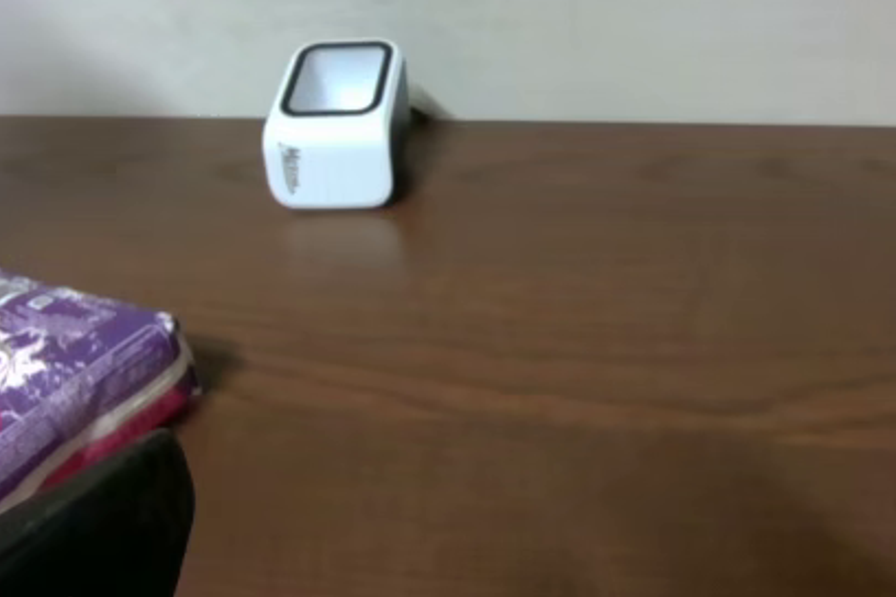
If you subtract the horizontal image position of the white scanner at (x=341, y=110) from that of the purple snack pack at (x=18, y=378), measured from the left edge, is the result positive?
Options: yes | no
no
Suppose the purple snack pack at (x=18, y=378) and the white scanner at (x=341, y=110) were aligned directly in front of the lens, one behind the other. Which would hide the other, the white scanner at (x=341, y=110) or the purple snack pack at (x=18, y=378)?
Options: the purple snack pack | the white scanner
the purple snack pack
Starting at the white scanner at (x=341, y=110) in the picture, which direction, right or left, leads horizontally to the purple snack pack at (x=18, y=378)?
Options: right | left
left
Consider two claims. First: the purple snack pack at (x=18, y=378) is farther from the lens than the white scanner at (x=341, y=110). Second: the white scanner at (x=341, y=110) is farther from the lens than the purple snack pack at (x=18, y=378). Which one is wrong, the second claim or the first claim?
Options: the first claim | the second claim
the first claim
